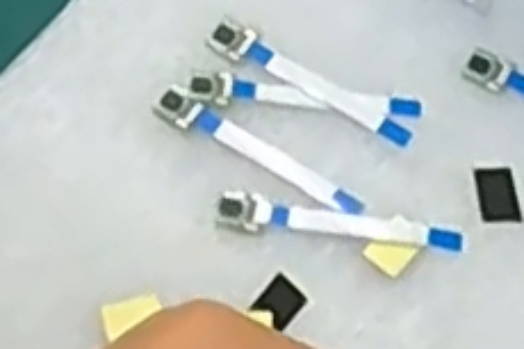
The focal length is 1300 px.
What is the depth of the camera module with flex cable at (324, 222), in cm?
31.9
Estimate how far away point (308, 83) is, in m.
0.338
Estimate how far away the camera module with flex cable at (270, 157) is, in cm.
33.1
